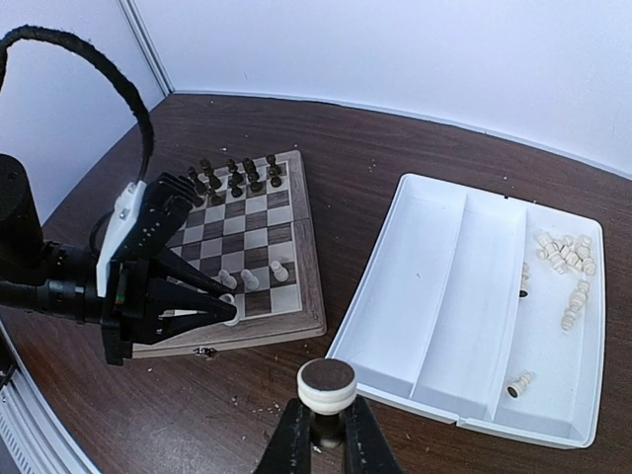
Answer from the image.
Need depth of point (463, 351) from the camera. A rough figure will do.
12in
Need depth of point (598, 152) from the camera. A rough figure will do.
17in
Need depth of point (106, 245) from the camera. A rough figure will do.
7in
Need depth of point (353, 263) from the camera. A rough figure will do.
16in
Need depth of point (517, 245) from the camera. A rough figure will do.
14in
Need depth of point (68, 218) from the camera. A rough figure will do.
22in
